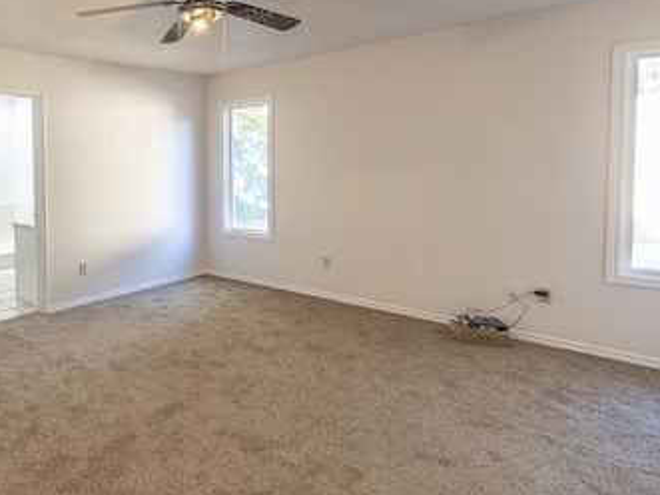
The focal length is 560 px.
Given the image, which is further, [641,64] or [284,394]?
[641,64]

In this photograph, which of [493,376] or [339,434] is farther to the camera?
[493,376]

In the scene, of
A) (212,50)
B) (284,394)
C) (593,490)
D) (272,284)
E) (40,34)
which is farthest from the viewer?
(272,284)

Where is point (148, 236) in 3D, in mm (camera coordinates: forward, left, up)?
(6117, 2059, 126)

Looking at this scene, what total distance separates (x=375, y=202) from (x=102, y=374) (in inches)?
120

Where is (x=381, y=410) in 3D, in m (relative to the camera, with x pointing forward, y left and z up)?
(3.32, -0.27, -0.94)

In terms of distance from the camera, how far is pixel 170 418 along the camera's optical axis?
118 inches

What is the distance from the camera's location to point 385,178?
5477 mm

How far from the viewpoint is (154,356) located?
3.97 metres

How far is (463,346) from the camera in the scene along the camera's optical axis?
4.58 metres

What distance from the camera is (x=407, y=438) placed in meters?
3.00

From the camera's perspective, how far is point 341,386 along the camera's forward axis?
365cm

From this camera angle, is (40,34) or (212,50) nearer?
(40,34)

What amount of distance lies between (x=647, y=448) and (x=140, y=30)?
13.7 ft

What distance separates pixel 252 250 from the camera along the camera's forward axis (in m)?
6.53

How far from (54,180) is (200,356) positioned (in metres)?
2.43

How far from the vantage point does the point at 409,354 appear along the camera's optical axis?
4.33 m

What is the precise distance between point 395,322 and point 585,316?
55.6 inches

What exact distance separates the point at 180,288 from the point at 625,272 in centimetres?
408

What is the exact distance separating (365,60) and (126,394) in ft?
12.3

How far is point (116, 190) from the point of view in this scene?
569 centimetres

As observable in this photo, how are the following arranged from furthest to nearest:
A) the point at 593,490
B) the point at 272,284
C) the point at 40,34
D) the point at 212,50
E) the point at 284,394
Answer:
the point at 272,284, the point at 212,50, the point at 40,34, the point at 284,394, the point at 593,490

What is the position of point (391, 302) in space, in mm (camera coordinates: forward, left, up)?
(5525, -534, -527)
